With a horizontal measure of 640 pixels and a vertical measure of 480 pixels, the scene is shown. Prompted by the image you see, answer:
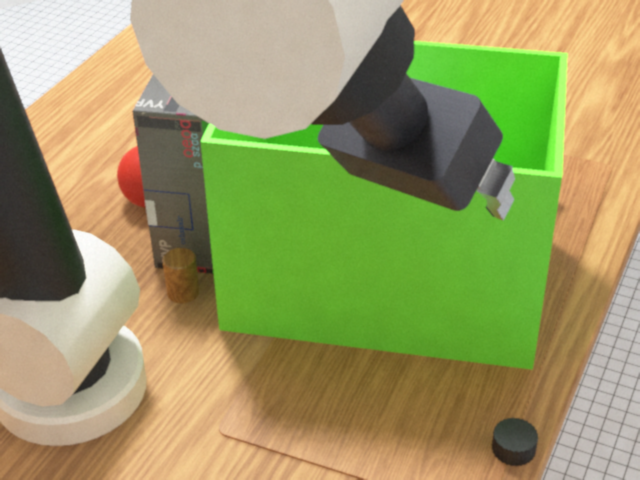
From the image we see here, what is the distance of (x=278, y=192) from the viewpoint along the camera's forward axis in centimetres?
95.6

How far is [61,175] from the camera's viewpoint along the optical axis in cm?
128.3

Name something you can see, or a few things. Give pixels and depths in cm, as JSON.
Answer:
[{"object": "cylinder", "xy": [181, 275], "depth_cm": 108.6}]

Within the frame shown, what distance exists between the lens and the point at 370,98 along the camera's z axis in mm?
563

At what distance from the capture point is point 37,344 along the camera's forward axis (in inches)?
35.37

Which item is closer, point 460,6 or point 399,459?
point 399,459

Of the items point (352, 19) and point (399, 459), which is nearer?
point (352, 19)

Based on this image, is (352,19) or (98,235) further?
(98,235)

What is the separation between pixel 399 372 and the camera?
3.378ft

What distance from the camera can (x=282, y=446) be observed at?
0.964 m

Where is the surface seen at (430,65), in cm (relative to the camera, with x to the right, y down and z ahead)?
(10.6, -16.8, 107.1)

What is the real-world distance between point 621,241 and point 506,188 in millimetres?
558

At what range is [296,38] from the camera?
19.09 inches

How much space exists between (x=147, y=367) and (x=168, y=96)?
25.6 centimetres

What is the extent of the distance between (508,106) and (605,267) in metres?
0.202

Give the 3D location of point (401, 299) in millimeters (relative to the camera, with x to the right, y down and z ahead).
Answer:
(74, 54, 1006)

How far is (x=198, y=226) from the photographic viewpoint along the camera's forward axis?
1.106m

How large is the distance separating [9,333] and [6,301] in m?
0.026
